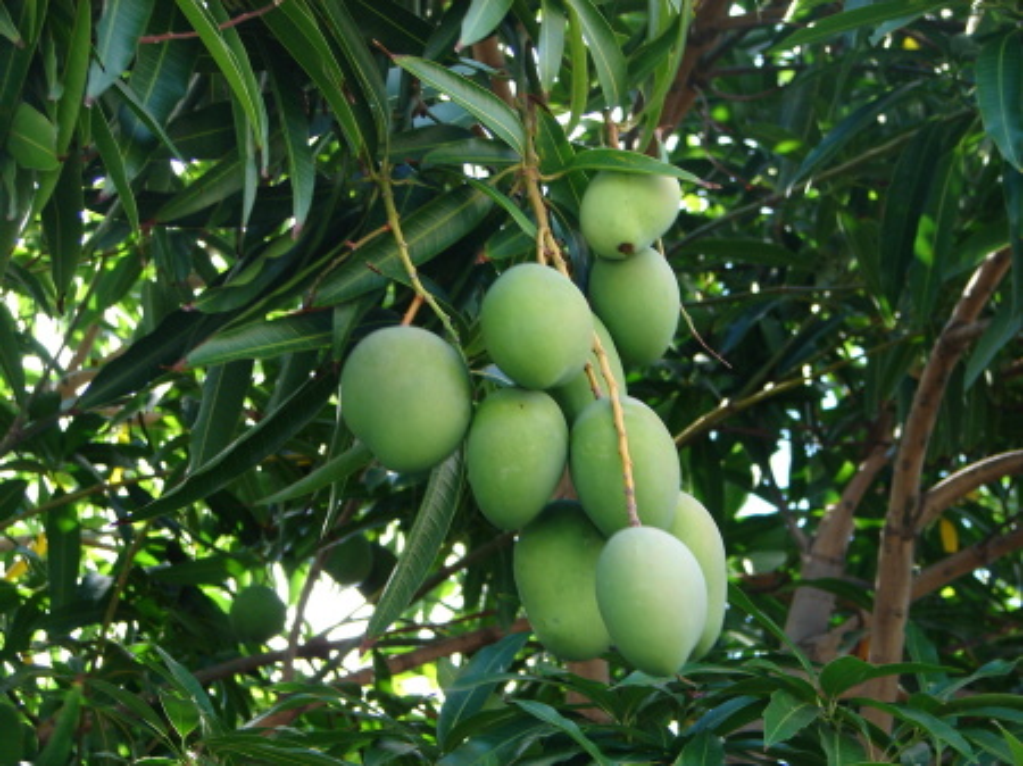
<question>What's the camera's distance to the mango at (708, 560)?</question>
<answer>It's about 1.71 m away.</answer>
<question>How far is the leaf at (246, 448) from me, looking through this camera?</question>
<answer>The leaf at (246, 448) sits about 2.01 m away.</answer>
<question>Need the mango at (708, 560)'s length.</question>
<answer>Estimated 0.10 m.</answer>
